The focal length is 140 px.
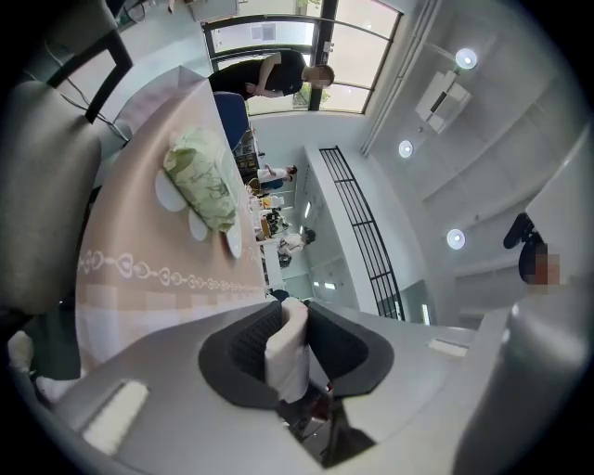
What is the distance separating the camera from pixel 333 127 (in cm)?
378.8

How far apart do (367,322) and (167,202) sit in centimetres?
22.3

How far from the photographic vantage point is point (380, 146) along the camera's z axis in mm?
4143

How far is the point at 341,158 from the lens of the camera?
178.22 inches

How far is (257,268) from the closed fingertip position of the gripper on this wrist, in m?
0.571

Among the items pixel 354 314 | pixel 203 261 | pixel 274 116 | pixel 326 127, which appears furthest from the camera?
pixel 326 127

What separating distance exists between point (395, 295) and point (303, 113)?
5.656 metres

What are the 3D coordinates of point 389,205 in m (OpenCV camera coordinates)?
(2.893, -0.943, 3.908)

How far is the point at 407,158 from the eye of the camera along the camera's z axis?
3299mm

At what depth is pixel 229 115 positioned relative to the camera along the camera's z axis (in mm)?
614

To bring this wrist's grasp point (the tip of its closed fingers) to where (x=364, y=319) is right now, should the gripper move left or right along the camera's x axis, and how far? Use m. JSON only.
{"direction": "right", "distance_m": 0.031}

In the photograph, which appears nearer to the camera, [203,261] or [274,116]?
[203,261]

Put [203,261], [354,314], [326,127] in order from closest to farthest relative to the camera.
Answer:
[354,314] < [203,261] < [326,127]

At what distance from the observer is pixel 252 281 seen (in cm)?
49.5

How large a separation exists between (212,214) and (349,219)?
389.7 cm

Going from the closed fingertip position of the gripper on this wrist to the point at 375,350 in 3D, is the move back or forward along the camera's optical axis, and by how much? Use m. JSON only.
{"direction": "back", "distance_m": 0.064}

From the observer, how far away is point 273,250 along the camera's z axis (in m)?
1.017

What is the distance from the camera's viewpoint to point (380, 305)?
313.5 centimetres

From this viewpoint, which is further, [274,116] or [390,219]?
[390,219]

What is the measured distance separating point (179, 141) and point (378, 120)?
5.606 m

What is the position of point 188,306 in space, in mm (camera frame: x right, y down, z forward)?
(-129, 85, 132)

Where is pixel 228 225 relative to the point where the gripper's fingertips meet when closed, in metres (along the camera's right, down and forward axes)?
(-0.133, -0.071, 0.131)

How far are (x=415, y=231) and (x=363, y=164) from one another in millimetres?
2869

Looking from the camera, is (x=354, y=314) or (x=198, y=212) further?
(x=198, y=212)

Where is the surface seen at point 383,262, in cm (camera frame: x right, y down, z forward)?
(234.5, 72.7, 342.6)

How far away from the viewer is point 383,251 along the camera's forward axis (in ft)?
11.468

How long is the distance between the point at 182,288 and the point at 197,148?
16.1 cm
